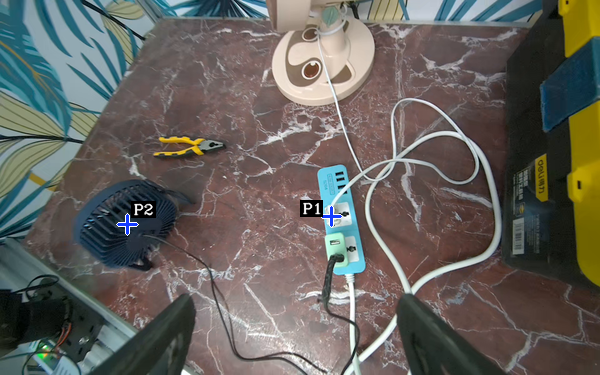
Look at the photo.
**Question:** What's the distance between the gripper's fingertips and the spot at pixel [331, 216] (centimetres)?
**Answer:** 23.3cm

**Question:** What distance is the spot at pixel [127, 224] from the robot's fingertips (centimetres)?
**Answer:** 33.8cm

